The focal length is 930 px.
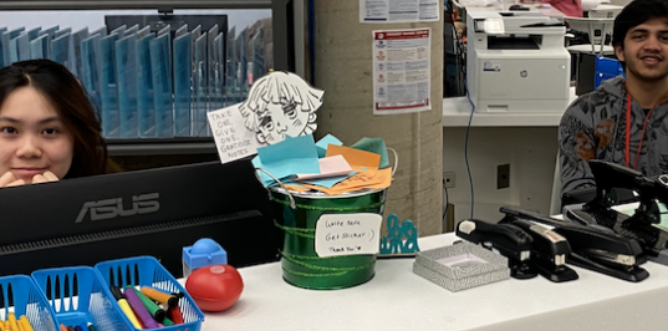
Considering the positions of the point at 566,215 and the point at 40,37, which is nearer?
the point at 566,215

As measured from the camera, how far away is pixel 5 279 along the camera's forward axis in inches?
46.0

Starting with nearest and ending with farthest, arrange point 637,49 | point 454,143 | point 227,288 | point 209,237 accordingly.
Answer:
point 227,288, point 209,237, point 637,49, point 454,143

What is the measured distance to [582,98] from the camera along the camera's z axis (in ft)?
9.00

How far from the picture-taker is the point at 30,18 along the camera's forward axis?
3.22 m

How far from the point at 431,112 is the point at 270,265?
5.38ft

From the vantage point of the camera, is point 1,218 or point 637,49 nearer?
point 1,218

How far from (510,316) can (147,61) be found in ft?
6.66

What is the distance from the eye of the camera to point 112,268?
123 cm

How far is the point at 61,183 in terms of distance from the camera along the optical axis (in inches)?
52.0

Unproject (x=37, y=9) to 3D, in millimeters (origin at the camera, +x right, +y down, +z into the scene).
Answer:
(-850, -456, 2819)

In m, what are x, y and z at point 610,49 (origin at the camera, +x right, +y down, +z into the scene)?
(1.46, -0.61, 4.80)

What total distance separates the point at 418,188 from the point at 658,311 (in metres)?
1.73

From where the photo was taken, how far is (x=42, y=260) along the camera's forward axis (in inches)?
50.9

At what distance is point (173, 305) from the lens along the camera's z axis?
1.10 meters

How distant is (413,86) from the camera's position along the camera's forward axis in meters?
2.87

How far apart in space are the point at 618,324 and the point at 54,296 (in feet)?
2.37

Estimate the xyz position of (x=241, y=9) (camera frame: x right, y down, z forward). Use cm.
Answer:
(-28, -48, 292)

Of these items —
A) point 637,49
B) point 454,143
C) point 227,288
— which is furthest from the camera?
point 454,143

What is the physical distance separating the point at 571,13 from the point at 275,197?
789cm

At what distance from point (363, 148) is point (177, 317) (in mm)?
404

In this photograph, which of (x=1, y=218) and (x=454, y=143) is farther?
(x=454, y=143)

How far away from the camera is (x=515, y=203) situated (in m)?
4.24
